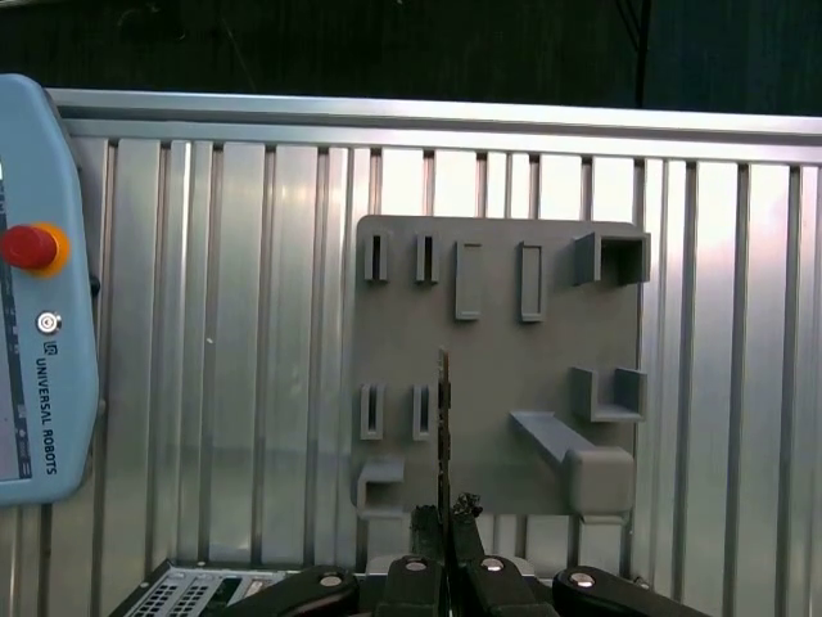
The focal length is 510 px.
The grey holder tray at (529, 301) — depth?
It's roughly 0.363 m from the lens.
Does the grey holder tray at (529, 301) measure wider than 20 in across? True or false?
false
